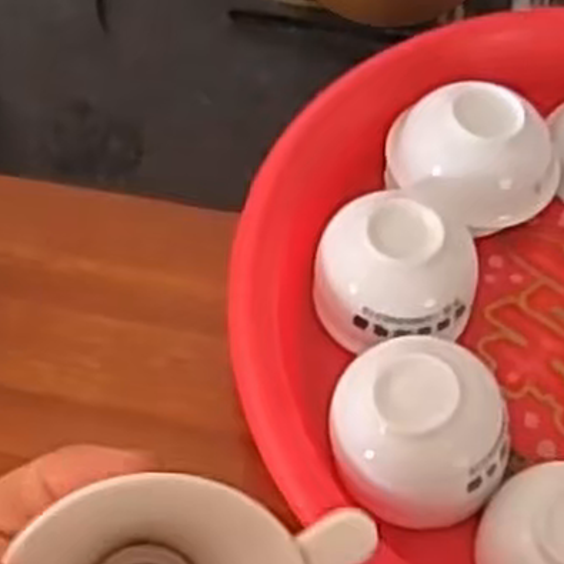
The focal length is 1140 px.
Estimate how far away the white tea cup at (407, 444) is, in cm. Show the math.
Edge pixels: (418, 336), (418, 530)
Physical span ≈ 5.8 cm
Span in pixels = 530 − 336 = 194 px
Distance = focal length × physical span / span in pixels = 1140 × 5.8 / 194 = 34.1 cm
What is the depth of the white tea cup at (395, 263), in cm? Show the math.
Edge pixels: (312, 273), (478, 273)
Physical span ≈ 5.5 cm
Span in pixels = 478 − 312 = 166 px
Distance = focal length × physical span / span in pixels = 1140 × 5.5 / 166 = 37.8 cm
